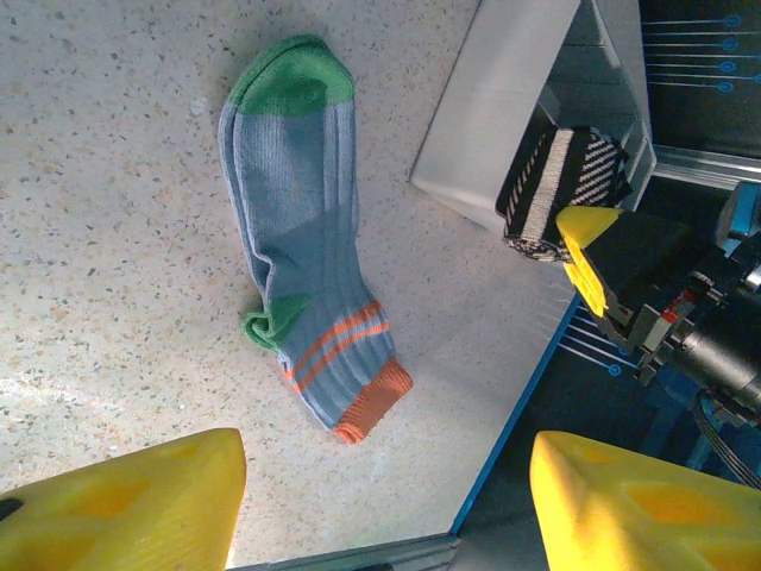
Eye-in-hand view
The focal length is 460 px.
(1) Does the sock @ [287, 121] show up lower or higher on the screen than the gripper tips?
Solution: The sock @ [287, 121] is higher in the image.
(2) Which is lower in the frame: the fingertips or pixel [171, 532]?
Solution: In the frame, pixel [171, 532] appears lower than the fingertips.
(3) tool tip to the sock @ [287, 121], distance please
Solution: The sock @ [287, 121] is 20.5 centimeters away.
